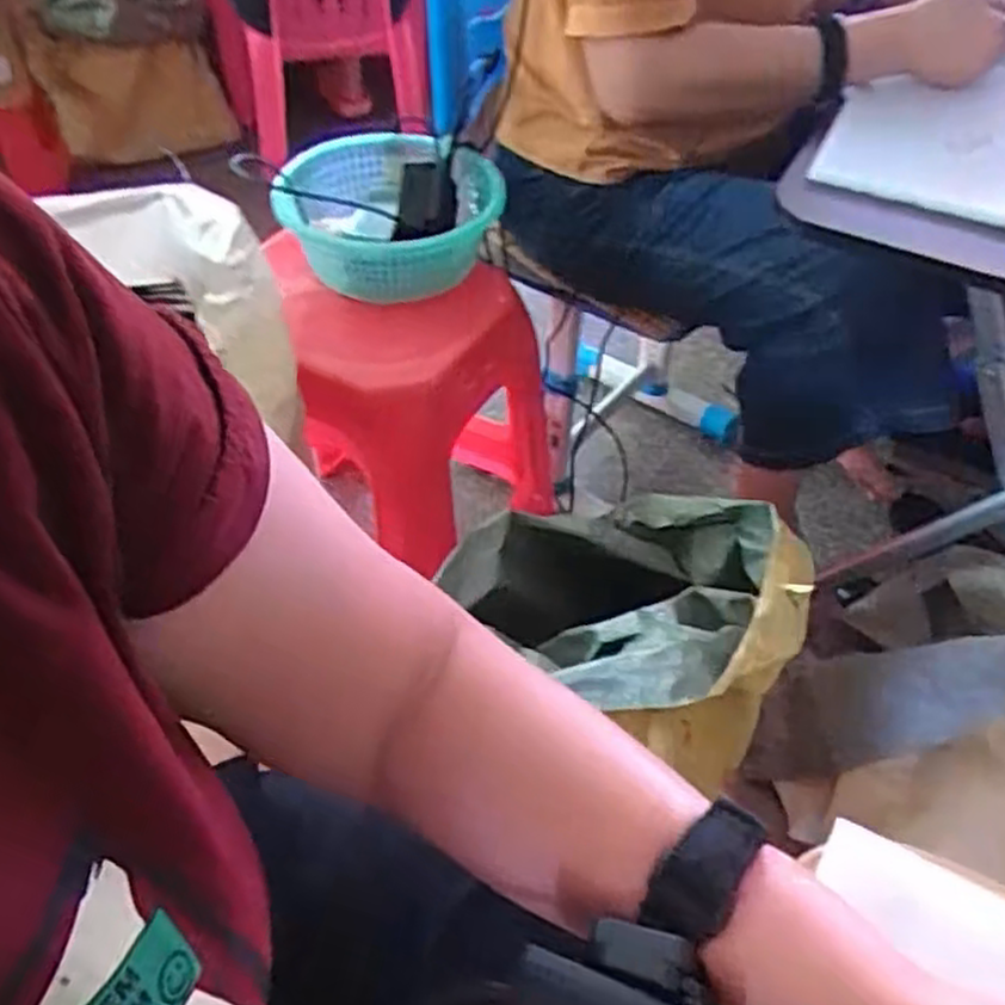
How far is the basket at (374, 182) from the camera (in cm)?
99.9
